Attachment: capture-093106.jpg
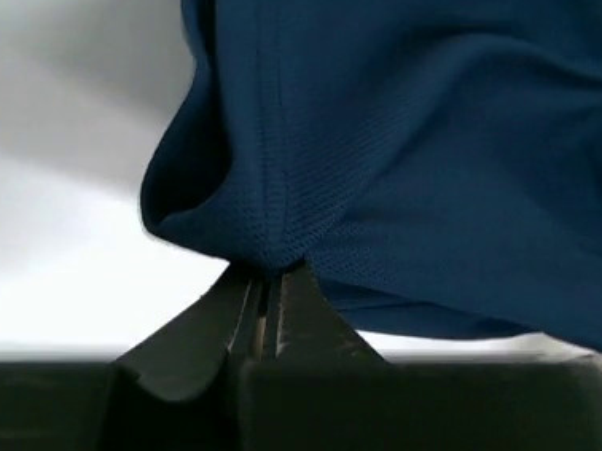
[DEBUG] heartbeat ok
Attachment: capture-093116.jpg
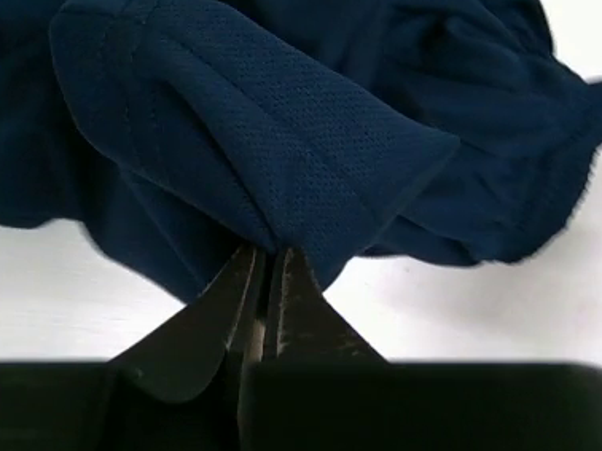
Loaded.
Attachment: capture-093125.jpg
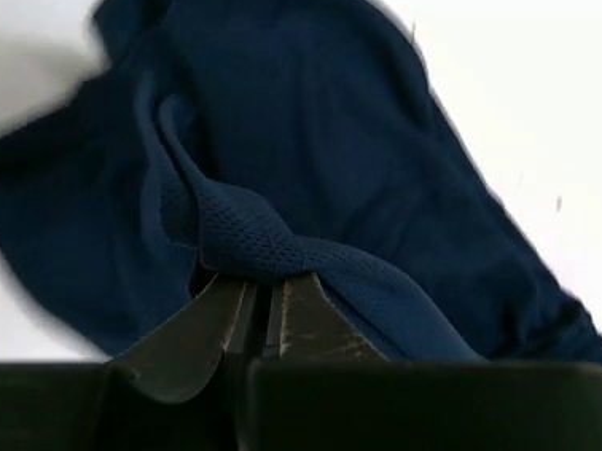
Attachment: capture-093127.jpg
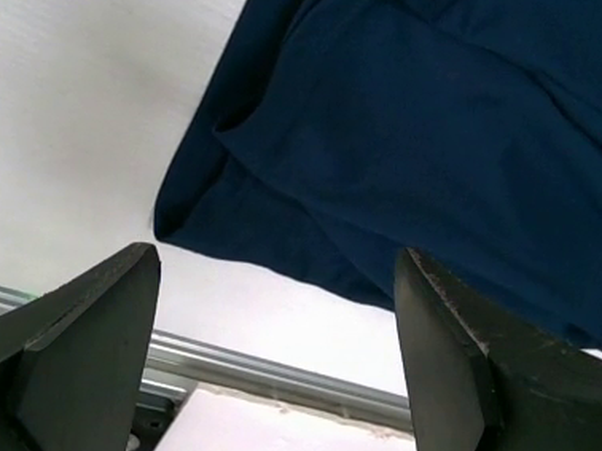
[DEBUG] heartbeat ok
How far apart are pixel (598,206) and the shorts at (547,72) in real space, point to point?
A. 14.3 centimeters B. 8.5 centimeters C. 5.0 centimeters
B
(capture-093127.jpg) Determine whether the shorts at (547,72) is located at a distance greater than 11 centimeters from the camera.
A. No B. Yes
B
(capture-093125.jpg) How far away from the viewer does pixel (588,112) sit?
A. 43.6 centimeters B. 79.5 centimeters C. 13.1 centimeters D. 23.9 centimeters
A
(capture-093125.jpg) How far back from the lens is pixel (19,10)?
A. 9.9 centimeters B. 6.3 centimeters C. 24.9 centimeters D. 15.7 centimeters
C
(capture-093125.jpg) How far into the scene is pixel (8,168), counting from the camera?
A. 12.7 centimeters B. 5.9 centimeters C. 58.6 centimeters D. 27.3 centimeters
D
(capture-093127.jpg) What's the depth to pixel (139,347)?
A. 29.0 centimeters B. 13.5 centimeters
B
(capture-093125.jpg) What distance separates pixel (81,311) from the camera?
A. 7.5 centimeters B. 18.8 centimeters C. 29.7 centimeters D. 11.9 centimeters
C
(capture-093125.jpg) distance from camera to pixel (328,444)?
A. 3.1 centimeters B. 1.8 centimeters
A
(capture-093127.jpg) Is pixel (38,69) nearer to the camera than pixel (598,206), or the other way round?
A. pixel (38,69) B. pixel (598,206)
A
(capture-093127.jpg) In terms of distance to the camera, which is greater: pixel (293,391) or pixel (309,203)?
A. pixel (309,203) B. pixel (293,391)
B
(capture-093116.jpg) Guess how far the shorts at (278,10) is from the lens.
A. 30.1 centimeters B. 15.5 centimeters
A
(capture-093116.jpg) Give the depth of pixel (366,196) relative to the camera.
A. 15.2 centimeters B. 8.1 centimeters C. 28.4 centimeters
A
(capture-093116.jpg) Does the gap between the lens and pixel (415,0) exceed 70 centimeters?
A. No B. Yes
A
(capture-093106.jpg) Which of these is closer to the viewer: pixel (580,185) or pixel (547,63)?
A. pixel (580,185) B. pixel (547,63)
B
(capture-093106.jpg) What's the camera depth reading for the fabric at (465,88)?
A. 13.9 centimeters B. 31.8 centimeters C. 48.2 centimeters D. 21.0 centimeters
B
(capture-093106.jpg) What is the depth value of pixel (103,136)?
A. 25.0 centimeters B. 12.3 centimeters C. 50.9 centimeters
A
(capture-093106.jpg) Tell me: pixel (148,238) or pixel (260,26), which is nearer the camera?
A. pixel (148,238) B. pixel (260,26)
B
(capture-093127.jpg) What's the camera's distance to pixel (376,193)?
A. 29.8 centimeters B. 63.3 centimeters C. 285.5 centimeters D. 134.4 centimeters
A
